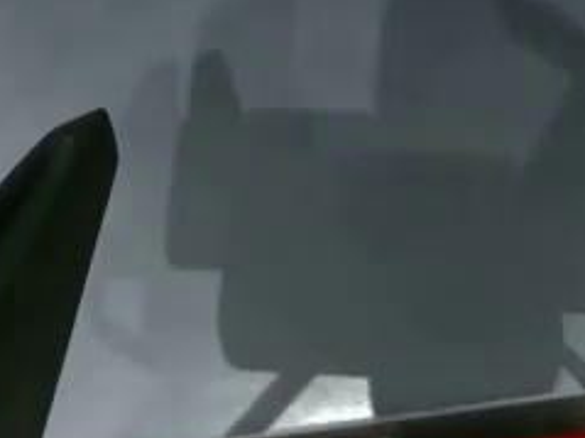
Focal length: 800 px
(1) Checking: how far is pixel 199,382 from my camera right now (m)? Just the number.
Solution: 0.183
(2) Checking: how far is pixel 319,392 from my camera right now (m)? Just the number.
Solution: 0.179
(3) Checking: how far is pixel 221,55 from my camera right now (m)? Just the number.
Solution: 0.184
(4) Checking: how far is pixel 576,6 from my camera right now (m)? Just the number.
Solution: 0.172
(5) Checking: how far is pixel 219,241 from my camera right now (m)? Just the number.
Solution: 0.183
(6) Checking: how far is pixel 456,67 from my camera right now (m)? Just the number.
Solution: 0.176
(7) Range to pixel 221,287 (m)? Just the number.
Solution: 0.183
